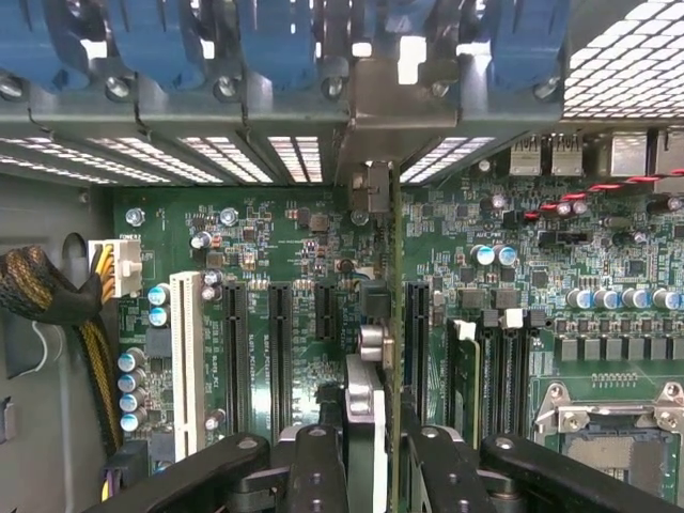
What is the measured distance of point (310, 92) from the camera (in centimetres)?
8.0

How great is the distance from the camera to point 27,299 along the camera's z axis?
0.399 feet

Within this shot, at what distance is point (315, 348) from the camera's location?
7.63 inches

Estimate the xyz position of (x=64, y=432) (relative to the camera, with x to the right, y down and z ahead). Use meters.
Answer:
(-0.110, 0.068, 0.165)

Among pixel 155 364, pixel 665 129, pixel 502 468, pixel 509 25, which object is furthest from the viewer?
pixel 155 364

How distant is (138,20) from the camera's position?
6.5cm

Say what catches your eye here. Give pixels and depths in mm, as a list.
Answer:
- gpu (397, 322): 125 mm
- motherboard (277, 231): 191 mm

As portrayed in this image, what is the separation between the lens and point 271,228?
0.190 m

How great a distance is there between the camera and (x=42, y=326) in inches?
5.62

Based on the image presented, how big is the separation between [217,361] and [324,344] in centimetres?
5.0

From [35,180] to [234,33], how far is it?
11.4cm

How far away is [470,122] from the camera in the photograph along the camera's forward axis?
83 mm

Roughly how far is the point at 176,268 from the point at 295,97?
5.23 inches

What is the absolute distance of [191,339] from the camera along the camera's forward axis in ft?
0.592

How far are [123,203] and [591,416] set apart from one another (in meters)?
0.238

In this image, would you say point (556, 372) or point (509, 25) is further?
point (556, 372)

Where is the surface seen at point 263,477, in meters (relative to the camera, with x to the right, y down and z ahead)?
(-0.017, 0.047, 0.092)

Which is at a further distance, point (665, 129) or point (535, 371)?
point (535, 371)
